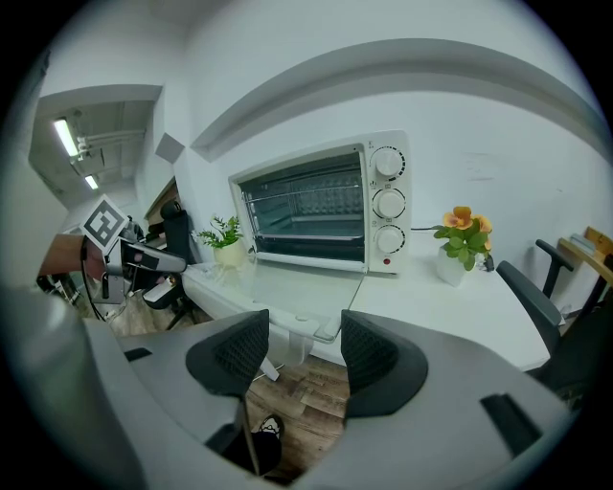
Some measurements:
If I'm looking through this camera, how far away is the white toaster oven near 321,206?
~53.3 cm
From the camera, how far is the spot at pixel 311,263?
~34.3 cm
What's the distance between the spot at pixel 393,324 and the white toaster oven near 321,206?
~50.2 cm
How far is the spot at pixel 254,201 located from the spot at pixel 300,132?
~47.9 cm
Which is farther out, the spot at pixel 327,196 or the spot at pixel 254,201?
The spot at pixel 327,196
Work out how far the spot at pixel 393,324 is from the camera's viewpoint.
~6.7 cm
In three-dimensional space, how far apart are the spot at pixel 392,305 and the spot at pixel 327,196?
~41.0 cm
